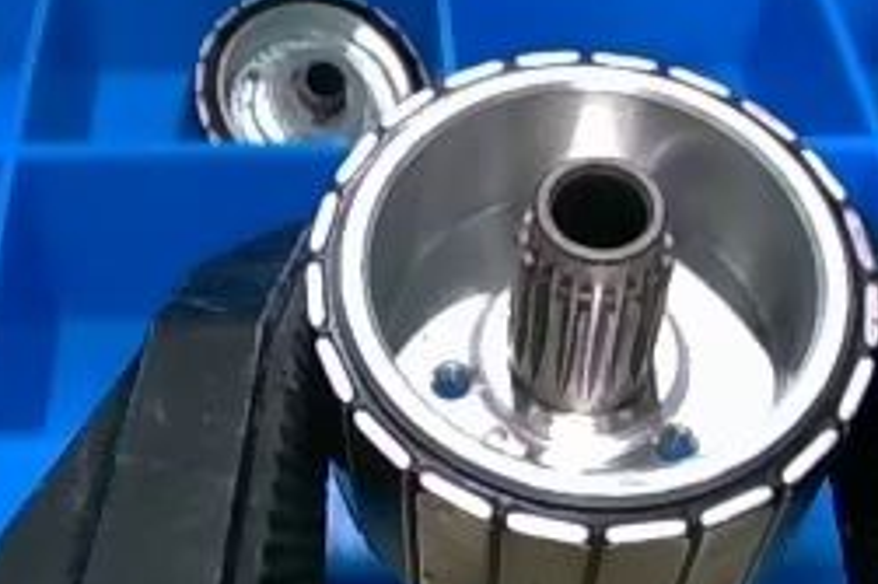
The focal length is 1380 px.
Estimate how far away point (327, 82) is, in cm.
18.7
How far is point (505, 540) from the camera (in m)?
0.07
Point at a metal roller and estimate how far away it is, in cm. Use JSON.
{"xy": [589, 347], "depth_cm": 8.0}
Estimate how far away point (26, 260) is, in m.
0.17
